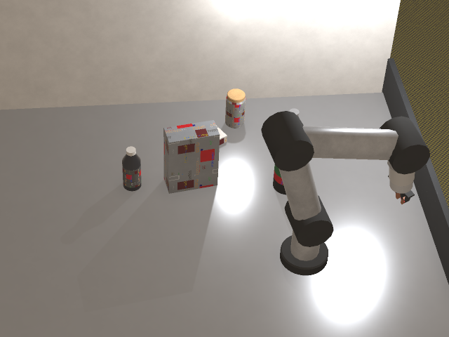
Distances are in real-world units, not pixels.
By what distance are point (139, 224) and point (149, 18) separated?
27.62 inches

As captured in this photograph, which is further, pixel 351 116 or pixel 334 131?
pixel 351 116

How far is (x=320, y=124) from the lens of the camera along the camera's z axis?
11.622 feet

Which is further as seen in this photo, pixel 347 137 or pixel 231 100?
pixel 231 100

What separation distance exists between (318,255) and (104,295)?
63.7cm

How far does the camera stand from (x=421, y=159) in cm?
282.4

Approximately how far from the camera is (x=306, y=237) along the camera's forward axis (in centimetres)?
294.7

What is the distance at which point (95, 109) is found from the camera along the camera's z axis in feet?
11.679

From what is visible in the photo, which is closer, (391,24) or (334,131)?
(334,131)

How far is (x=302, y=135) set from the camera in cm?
268.9

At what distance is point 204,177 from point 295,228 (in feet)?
1.447

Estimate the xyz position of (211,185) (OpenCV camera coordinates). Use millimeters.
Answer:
(-41, 55, 3305)

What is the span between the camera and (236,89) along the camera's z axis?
346.0cm

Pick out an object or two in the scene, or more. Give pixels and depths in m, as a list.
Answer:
- bottle [131, 170]: 3.217 m

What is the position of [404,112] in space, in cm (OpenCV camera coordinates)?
(59.4, -18.4, 341.9)

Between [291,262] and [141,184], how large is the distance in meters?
0.575

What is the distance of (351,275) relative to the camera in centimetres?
306.1

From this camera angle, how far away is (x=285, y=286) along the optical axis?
119.03 inches
